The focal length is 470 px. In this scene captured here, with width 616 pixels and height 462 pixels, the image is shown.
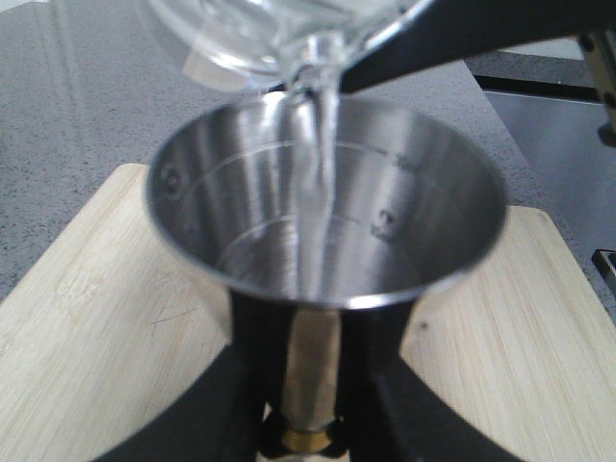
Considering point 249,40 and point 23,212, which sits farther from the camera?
point 23,212

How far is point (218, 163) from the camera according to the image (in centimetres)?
7.4

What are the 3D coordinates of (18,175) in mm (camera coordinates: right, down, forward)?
(-193, -24, 319)

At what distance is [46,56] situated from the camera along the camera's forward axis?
1.681 ft

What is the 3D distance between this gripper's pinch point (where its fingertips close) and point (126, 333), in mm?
111

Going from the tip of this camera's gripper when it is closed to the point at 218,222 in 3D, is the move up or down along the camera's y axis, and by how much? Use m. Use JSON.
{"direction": "up", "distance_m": 0.031}

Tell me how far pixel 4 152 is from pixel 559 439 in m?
0.37

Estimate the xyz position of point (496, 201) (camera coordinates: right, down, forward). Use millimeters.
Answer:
(24, -1, 62)

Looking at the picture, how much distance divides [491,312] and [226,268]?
0.594ft

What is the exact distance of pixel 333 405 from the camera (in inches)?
3.01

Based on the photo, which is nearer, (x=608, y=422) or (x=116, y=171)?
(x=608, y=422)

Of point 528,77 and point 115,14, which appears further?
point 528,77

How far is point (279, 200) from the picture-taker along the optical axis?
8.5cm

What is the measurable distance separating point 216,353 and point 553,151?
2.638 ft

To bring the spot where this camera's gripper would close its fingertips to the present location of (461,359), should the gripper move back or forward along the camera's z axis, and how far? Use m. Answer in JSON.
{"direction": "forward", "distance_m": 0.084}

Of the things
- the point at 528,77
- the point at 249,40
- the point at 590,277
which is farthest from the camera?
the point at 528,77

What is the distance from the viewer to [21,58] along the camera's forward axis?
1.641 ft

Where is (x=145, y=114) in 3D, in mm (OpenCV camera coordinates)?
(-142, -85, 417)

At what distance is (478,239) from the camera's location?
63 millimetres

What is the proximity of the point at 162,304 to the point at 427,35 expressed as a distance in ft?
0.56

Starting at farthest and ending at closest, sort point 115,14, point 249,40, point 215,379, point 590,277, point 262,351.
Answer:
1. point 115,14
2. point 590,277
3. point 249,40
4. point 215,379
5. point 262,351

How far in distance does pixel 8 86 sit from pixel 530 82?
0.67 metres

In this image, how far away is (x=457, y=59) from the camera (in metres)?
0.08

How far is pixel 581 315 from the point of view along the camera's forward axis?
0.753ft

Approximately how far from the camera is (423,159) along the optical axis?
3.17 inches

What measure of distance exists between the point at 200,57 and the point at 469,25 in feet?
0.20

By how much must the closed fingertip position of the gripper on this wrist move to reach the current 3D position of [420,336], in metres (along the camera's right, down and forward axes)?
(0.049, 0.022, 0.092)
